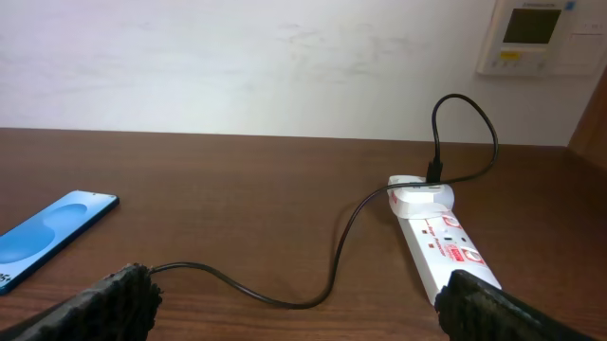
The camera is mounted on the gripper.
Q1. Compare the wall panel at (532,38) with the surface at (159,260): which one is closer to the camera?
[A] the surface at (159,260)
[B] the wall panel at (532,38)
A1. [A] the surface at (159,260)

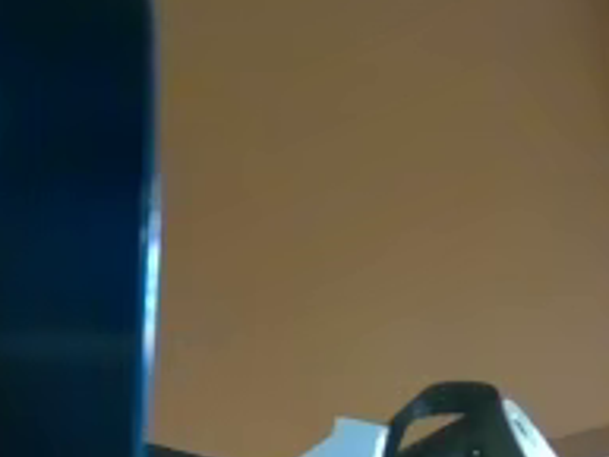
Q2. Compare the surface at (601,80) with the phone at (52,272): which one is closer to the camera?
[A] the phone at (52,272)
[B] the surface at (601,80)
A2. [A] the phone at (52,272)

